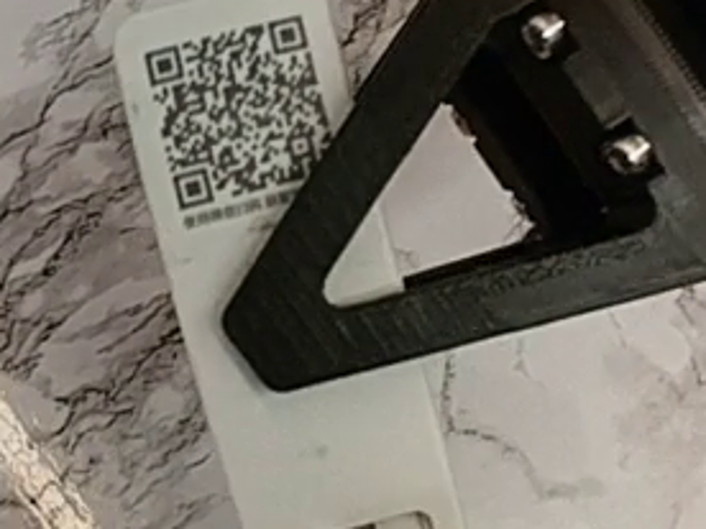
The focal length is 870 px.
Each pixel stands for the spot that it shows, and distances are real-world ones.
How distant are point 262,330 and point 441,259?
0.591 feet

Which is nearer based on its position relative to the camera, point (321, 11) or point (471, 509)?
point (321, 11)

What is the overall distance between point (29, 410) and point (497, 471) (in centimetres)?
14.5

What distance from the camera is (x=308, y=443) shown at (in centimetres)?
13.2

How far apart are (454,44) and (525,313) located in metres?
0.040

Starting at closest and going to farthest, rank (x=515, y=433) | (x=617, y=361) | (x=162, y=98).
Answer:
(x=162, y=98) → (x=515, y=433) → (x=617, y=361)

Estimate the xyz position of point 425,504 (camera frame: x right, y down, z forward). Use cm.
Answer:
(1.2, 3.8, 13.4)

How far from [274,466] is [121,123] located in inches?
7.88

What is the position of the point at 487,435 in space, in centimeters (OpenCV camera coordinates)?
(4.3, 5.5, 27.2)

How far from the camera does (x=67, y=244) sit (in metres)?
0.273

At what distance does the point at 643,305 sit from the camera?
1.015 feet

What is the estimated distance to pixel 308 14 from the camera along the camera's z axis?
130 millimetres

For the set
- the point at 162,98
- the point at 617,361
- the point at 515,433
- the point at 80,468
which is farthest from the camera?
the point at 617,361

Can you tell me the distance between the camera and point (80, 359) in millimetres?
256

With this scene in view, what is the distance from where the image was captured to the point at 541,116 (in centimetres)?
14.1

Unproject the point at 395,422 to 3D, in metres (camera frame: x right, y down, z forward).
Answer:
(0.007, 0.025, 0.133)

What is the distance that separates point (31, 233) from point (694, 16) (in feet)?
0.732

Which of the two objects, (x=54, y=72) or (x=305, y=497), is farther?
(x=54, y=72)

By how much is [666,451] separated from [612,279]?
0.186m

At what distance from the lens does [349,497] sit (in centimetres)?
13.3

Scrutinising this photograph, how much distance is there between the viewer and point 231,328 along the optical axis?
4.97 inches

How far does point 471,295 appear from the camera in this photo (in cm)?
12.4

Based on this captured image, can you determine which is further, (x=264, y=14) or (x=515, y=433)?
(x=515, y=433)
